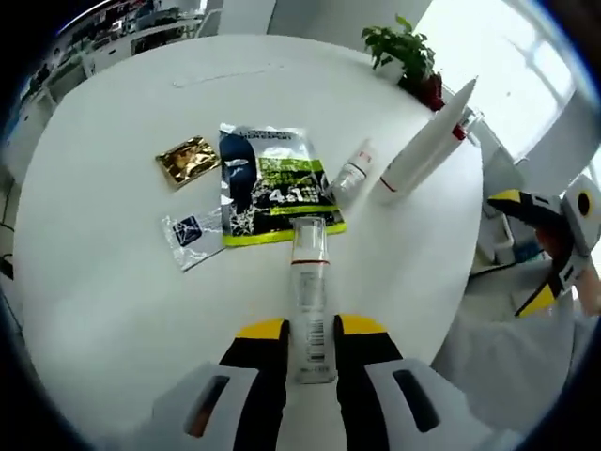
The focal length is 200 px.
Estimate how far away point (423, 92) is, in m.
0.67
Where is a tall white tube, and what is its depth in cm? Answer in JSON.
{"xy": [423, 141], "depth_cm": 14.5}
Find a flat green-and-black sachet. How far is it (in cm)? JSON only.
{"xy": [272, 183], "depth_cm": 19.7}
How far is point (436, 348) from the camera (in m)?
0.16
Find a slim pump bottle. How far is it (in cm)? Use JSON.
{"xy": [309, 291], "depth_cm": 11.7}
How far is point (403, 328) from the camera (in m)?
0.17
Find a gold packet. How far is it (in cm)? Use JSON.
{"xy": [187, 158], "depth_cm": 18.3}
